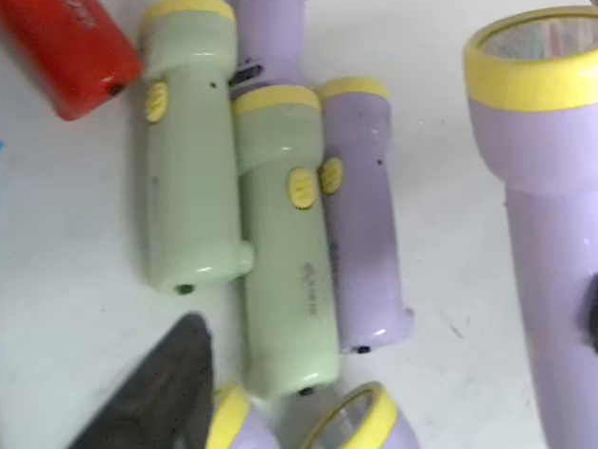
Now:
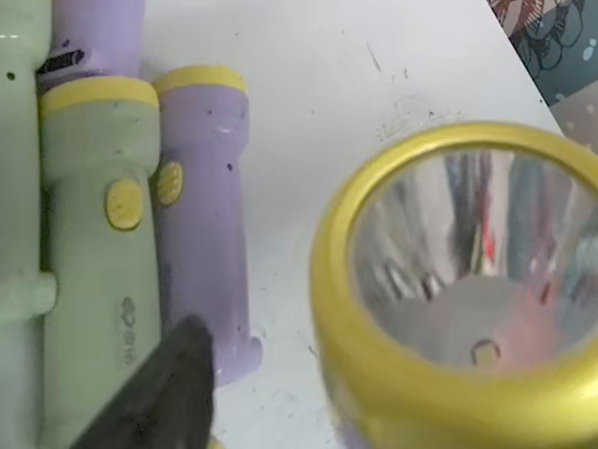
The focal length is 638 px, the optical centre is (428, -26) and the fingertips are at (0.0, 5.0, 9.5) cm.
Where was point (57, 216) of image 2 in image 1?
[251, 197]
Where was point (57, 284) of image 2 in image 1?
[254, 250]
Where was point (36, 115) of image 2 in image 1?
[231, 116]
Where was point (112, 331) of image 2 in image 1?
[298, 289]
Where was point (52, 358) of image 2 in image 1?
[253, 309]
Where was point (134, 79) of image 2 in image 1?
[301, 87]
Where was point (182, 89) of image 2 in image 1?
[338, 96]
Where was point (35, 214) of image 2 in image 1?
[235, 195]
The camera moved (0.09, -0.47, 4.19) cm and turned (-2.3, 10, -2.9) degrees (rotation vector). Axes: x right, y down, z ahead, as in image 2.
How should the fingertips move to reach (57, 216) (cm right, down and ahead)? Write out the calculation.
Same point in image 1: (251, 197)
Lens distortion: small
Without the rotation = (251, 197) rotated by (2.3, -10, 2.9) degrees = (116, 170)
Disparity in x = 116 − 57 = 59 px
Pixels from centre = 116 − 428 = -312 px
Depth = (focal length × move right − pixels from centre × move ahead) ÷ disparity = (638 × 0.09 − (-312) × 4.19) ÷ 59 = (57.42 − (-1307.28)) ÷ 59 = 1364.7 ÷ 59 = 23.1 cm
Right of the camera ≈ -13.4 cm
Down from the camera ≈ 8.3 cm
From the fingertips = (right, down, depth) − fingertips = (-13.4, 8.3, 23.1) − (0.0, 5.0, 9.5) = (-13.4, 3.3, 13.6) cm
Would closing now pinch that exact spot? no
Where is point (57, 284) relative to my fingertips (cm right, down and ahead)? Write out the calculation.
Same point in image 1: (254, 250)
Lens distortion: small
Without the rotation = (254, 250) rotated by (2.3, -10, 2.9) degrees = (117, 225)
Disparity in x = 117 − 57 = 60 px
Pixels from centre = 117 − 428 = -311 px
Depth = (focal length × move right − pixels from centre × move ahead) ÷ disparity = (638 × 0.09 − (-311) × 4.19) ÷ 60 = (57.42 − (-1303.09)) ÷ 60 = 1360.51 ÷ 60 = 22.7 cm
Right of the camera ≈ -13.2 cm
Down from the camera ≈ 10.4 cm
From the fingertips = (right, down, depth) − fingertips = (-13.2, 10.4, 22.7) − (0.0, 5.0, 9.5) = (-13.2, 5.4, 13.2) cm
Would closing now pinch that exact spot? no
